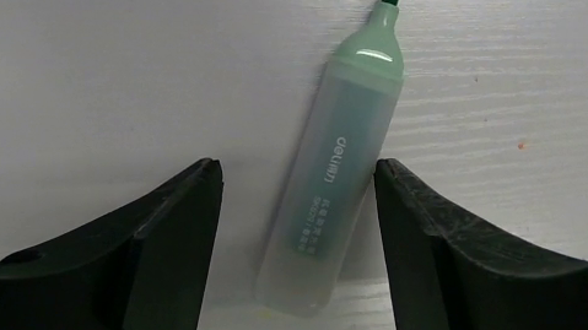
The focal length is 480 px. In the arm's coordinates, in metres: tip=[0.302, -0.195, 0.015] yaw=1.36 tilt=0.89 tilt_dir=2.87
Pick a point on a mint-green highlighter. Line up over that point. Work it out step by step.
Mint-green highlighter: at (341, 157)
Spot straight below the gripper: (295, 167)
Offset right in the picture: about 0.013 m
Offset up in the picture: about 0.004 m
Picture right, in the arm's axes = (cos(yaw), sin(yaw)) = (cos(1.36), sin(1.36)) = (0.209, 0.978)
Picture up, in the arm's axes = (-sin(yaw), cos(yaw)) = (-0.978, 0.209)
Move = offset right * picture right + offset up * picture up = 0.013 * (0.209, 0.978) + 0.004 * (-0.978, 0.209) = (-0.001, 0.014) m
Goal = tip + move = (0.302, -0.195) + (-0.001, 0.014) = (0.301, -0.181) m
Length of the move = sqrt((-0.001)^2 + 0.014^2) = 0.014 m
Already lined up (within 0.02 m)? 0.014 < 0.02, so yes
